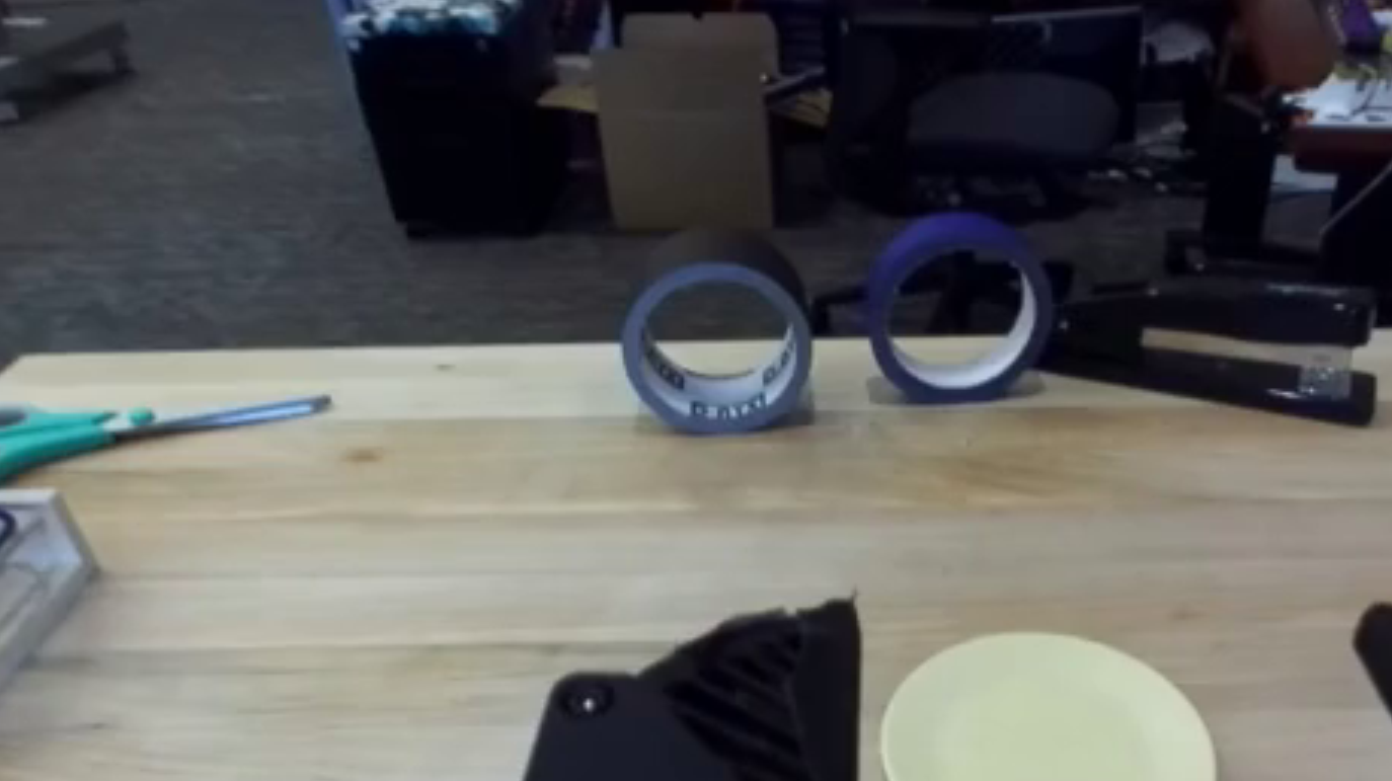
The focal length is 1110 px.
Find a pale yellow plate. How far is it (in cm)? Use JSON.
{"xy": [1053, 758], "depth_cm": 38.8}
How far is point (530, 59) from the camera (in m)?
3.126
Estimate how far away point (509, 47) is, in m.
2.957
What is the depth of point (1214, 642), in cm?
44.1
